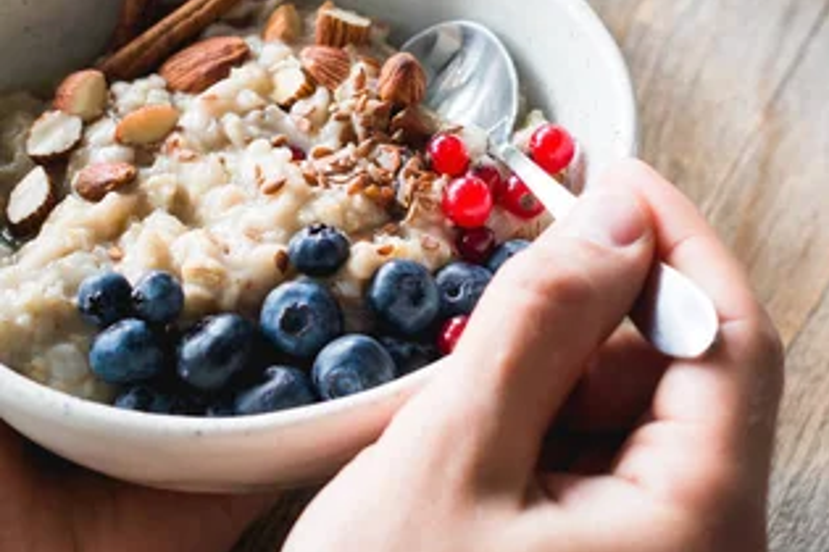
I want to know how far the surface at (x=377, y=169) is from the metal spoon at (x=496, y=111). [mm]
~36 mm
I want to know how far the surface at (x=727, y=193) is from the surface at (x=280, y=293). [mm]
~146 mm
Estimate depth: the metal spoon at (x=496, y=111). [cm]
~59.6 cm
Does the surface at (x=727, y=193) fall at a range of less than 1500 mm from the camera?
Yes
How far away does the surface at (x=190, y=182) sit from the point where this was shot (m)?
~0.568 m
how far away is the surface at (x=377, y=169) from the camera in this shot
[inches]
~22.5 in
